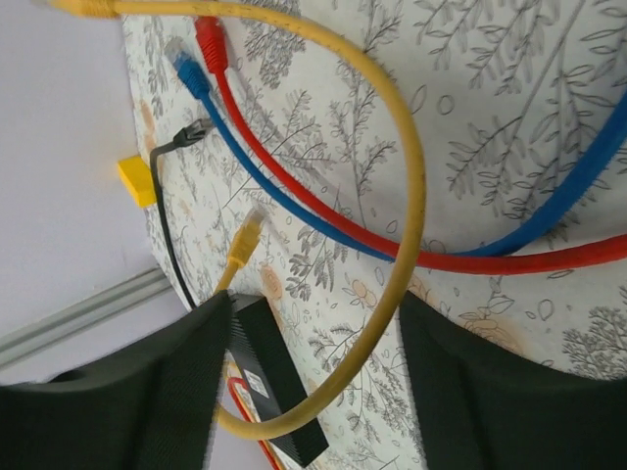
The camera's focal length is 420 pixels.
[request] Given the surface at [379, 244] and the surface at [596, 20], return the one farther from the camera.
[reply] The surface at [379, 244].
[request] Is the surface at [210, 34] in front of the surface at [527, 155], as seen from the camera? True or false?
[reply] False.
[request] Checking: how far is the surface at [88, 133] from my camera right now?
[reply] ~16.0 in.
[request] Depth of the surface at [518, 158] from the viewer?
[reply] ~4.8 in.
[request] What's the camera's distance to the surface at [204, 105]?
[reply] ~10.1 in.
